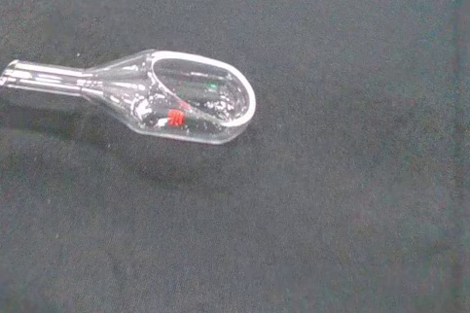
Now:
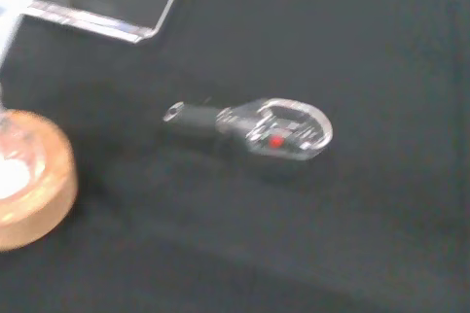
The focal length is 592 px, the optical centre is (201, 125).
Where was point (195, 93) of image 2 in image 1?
[60, 44]
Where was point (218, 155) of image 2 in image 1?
[81, 137]
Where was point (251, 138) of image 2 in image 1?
[132, 111]
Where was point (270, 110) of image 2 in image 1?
[160, 68]
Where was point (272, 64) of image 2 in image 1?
[185, 5]
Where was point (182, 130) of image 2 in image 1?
[26, 99]
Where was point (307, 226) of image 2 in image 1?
[207, 252]
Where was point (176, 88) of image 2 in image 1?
[32, 37]
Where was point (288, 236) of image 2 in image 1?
[175, 269]
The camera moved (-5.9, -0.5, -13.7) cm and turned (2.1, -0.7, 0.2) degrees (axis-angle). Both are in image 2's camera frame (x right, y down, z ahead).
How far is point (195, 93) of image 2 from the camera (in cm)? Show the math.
In image 1: (60, 44)
Lens distortion: small
Without the rotation = (60, 44) rotated by (-2.1, 0.7, -0.2) degrees = (68, 67)
Parallax in x = 68 - 195 = -127 px
Pixels from centre = 68 - 201 = -133 px
Depth = (focal length × move right - pixels from centre × move ahead) / parallax = (592 × (-5.9) - (-133) × (-13.7)) / (-127) = (-3492.8 - 1822.1) / (-127) = -5314.9 / (-127) = 41.8 cm
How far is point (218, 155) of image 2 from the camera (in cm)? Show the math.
In image 1: (81, 137)
Lens distortion: small
Without the rotation = (81, 137) rotated by (-2.1, 0.7, -0.2) degrees = (88, 159)
Parallax in x = 88 - 218 = -130 px
Pixels from centre = 88 - 201 = -113 px
Depth = (focal length × move right - pixels from centre × move ahead) / parallax = (592 × (-5.9) - (-113) × (-13.7)) / (-130) = (-3492.8 - 1548.1) / (-130) = -5040.9 / (-130) = 38.8 cm
